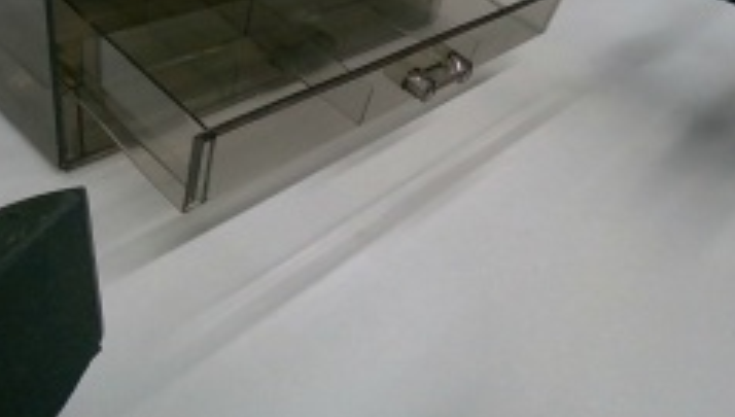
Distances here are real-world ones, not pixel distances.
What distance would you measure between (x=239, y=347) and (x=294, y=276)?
35 mm

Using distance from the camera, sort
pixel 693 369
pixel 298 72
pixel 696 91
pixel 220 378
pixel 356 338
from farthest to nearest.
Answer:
pixel 696 91 > pixel 298 72 > pixel 693 369 > pixel 356 338 > pixel 220 378

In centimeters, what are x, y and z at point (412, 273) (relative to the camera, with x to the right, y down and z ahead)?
(1.7, 2.4, 25.5)

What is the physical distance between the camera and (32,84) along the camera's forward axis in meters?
0.230

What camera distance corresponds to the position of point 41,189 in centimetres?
24.1

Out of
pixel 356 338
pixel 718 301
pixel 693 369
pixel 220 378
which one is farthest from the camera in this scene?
pixel 718 301

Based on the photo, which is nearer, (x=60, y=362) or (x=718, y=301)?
(x=60, y=362)

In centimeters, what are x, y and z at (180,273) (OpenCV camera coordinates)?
(-6.4, 2.2, 23.1)

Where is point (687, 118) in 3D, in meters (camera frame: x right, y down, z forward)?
(0.185, -0.052, 0.386)

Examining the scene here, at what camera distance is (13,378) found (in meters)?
0.072

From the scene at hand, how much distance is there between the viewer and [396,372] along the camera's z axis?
0.223 meters

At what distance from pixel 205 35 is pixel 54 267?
0.641 feet

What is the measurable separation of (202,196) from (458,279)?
0.106m

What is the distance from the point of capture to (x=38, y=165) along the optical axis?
0.814ft

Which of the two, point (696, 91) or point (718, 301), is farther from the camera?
point (696, 91)

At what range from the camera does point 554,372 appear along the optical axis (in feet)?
0.778

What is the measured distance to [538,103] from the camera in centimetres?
36.3

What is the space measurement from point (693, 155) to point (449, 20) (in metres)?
0.151

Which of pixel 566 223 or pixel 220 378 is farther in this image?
pixel 566 223

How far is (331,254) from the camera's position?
25.3 centimetres

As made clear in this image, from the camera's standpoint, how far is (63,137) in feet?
0.772

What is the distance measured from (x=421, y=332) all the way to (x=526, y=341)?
0.039 metres

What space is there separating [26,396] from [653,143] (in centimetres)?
34.8
